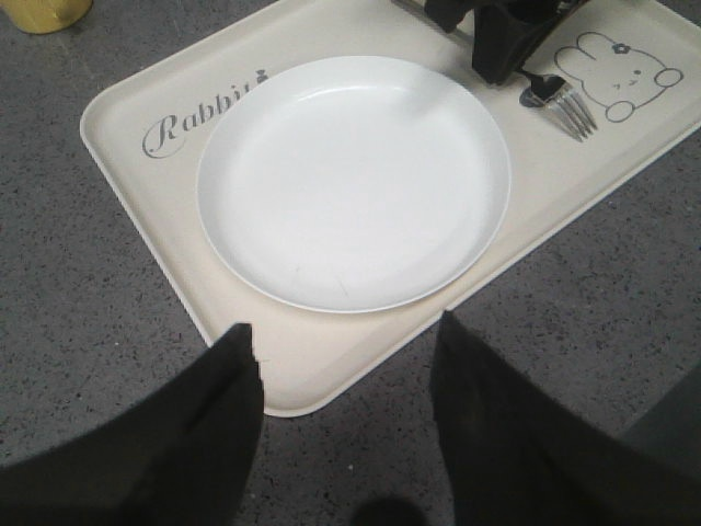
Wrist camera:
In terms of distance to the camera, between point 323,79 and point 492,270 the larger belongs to point 323,79.
